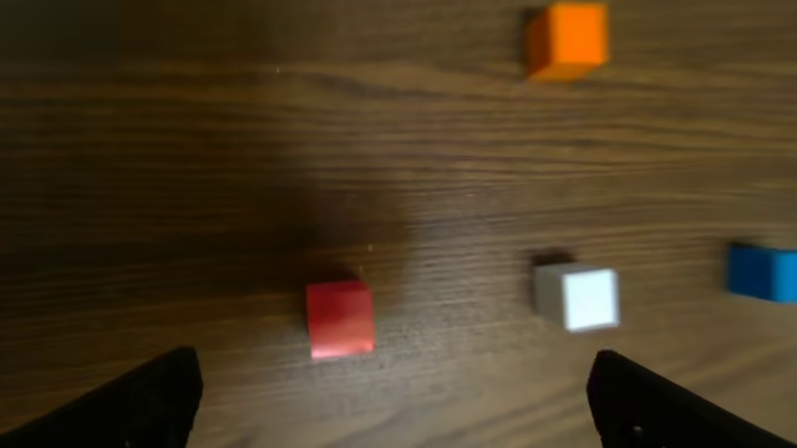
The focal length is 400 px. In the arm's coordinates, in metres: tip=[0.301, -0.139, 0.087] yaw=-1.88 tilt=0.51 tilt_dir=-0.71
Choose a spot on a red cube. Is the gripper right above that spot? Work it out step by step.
Red cube: pixel (339, 319)
Going straight down, the gripper lands at: (357, 311)
Offset right in the picture ≈ -0.008 m
Offset up in the picture ≈ -0.002 m
Picture right, in the arm's axes = (cos(yaw), sin(yaw)) = (cos(-1.88), sin(-1.88)) = (-0.304, -0.953)
Picture up, in the arm's axes = (-sin(yaw), cos(yaw)) = (0.953, -0.304)
Move = offset right * picture right + offset up * picture up = -0.008 * (-0.304, -0.953) + (-0.002) * (0.953, -0.304) = (0.001, 0.008) m
Goal = tip + move = (0.301, -0.139) + (0.001, 0.008) = (0.302, -0.131) m
Distance to move = sqrt(0.001^2 + 0.008^2) = 0.008 m
Lined up (within 0.02 m)? 0.008 < 0.02, so yes
